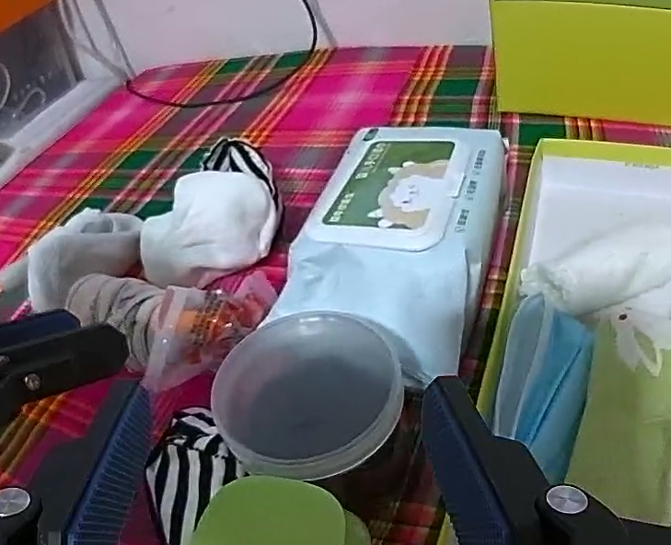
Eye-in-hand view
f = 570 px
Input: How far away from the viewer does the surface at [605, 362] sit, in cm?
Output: 20 cm
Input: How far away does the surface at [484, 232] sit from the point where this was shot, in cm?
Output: 25 cm
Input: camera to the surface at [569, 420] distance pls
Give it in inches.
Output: 8 in
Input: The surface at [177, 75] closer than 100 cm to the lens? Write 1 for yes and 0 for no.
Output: 1
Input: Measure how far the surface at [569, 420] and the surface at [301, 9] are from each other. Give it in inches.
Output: 21 in
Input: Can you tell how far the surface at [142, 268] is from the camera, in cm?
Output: 37 cm
